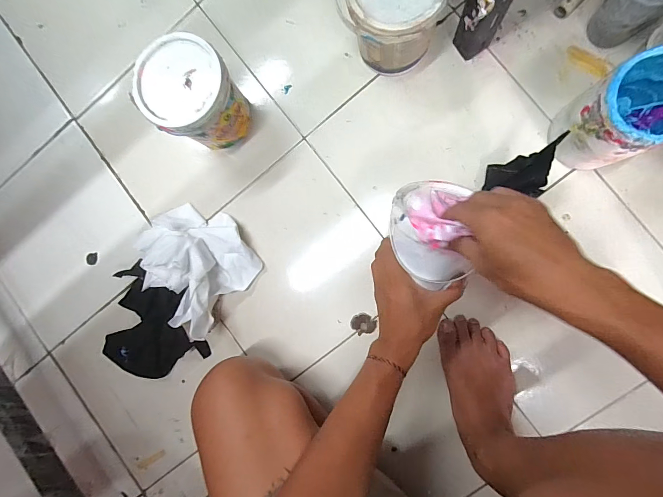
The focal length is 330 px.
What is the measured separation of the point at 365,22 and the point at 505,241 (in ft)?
1.047

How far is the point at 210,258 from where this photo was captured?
54.6cm

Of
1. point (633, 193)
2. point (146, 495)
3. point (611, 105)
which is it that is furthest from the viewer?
point (146, 495)

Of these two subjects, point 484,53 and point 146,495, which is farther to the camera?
point 146,495

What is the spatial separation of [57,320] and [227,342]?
33.8 centimetres

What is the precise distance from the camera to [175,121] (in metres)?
0.439

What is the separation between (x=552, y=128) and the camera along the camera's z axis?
0.491 meters

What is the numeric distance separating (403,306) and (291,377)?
25.6cm

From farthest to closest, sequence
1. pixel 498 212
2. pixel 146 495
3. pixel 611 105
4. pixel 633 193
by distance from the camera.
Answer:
pixel 146 495, pixel 633 193, pixel 611 105, pixel 498 212

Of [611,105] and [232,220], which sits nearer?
[611,105]

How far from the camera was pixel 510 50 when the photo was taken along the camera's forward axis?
19.94 inches

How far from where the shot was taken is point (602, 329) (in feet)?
0.809

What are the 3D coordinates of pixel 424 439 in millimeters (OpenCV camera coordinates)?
(145, 296, 518)

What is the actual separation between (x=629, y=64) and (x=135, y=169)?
2.323 feet

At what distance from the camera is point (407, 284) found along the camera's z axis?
41.0cm

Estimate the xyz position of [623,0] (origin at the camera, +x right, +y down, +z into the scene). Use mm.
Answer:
(363, -309, 416)

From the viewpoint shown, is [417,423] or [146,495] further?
[146,495]

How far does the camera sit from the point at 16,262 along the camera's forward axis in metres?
0.612

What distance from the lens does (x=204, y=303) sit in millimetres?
513

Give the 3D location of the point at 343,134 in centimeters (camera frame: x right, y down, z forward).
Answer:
(1.9, -18.4, 53.8)

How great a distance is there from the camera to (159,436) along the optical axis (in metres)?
0.588

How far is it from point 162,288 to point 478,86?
57.4cm

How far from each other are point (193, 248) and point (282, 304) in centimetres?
16.5
